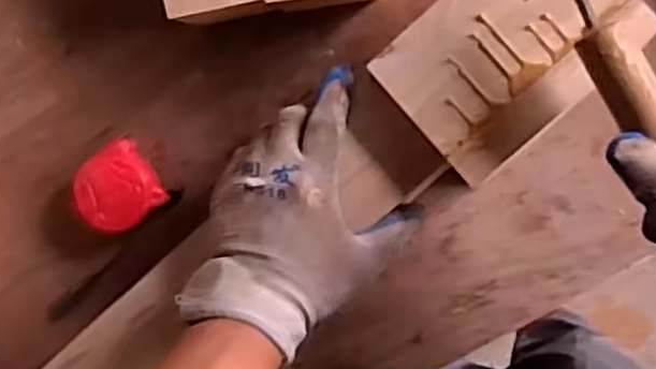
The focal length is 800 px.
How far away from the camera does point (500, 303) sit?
610 millimetres

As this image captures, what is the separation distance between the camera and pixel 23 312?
0.691 m

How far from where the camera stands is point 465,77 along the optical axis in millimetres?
502

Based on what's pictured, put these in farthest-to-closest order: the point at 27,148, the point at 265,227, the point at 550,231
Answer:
the point at 27,148
the point at 550,231
the point at 265,227

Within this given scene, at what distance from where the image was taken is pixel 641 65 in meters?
0.429

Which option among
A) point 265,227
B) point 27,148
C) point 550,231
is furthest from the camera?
point 27,148

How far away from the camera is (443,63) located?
505 millimetres

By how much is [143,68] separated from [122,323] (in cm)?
20.0

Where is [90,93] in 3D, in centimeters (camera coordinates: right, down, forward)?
(-19.4, -7.5, 64.9)

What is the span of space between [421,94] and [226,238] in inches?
6.25

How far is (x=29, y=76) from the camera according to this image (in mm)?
661

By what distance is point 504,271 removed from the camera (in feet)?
2.018

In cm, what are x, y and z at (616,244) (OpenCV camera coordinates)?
(21.8, 4.4, 60.3)

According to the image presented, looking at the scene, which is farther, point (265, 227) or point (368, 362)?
point (368, 362)

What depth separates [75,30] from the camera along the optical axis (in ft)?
2.121

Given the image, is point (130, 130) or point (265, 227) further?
point (130, 130)

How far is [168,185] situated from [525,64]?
0.310 metres

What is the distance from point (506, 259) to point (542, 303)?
1.86 inches

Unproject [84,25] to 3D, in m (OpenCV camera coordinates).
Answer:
(-0.199, -0.130, 0.644)

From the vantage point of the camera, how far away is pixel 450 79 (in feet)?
1.655

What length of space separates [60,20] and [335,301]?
33.0 centimetres

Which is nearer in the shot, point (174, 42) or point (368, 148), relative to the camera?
point (368, 148)

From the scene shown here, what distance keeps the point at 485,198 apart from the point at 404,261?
0.083 m
